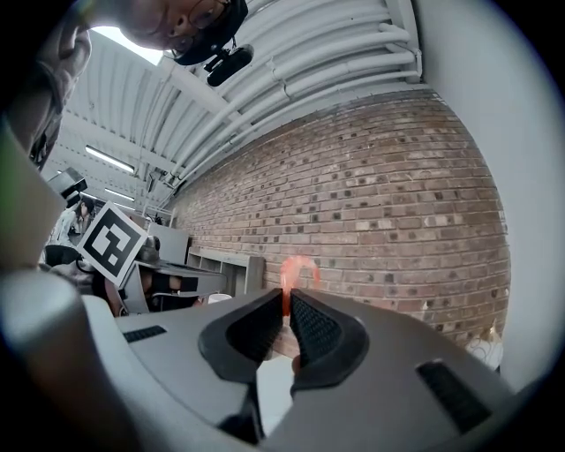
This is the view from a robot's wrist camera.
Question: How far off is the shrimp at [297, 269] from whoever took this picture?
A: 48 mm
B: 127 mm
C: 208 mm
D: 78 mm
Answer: B

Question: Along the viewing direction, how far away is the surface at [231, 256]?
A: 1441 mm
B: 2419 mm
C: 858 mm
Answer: C

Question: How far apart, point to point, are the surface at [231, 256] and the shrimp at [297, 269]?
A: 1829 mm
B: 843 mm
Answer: B

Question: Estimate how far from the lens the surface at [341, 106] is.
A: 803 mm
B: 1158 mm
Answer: A

